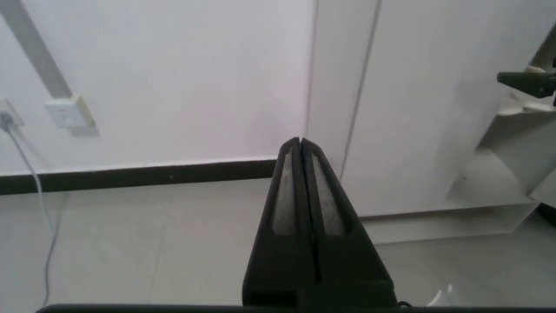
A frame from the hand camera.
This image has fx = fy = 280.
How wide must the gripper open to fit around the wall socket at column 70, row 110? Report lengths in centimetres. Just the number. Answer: 7
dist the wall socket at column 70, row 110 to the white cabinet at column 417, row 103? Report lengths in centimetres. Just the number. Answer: 67
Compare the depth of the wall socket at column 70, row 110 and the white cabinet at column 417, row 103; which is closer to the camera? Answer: white cabinet
